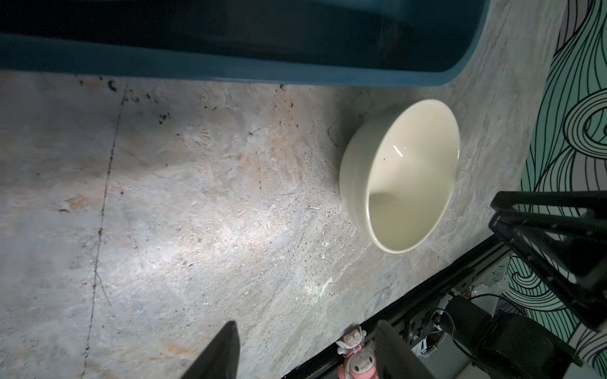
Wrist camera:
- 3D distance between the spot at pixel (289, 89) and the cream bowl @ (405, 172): 14.0cm.
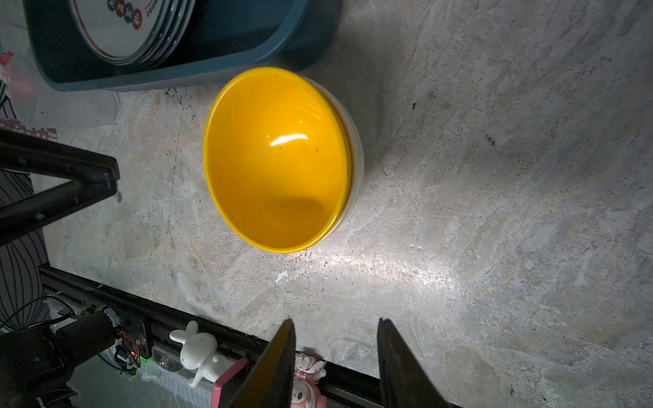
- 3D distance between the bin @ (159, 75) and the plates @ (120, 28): 14.9cm.
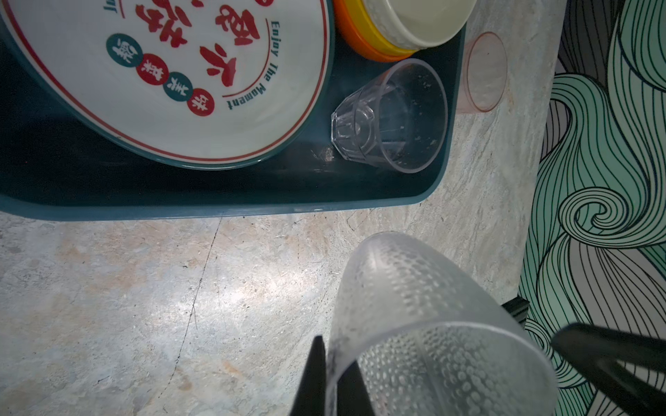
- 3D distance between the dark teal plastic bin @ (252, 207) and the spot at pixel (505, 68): 31.0cm.
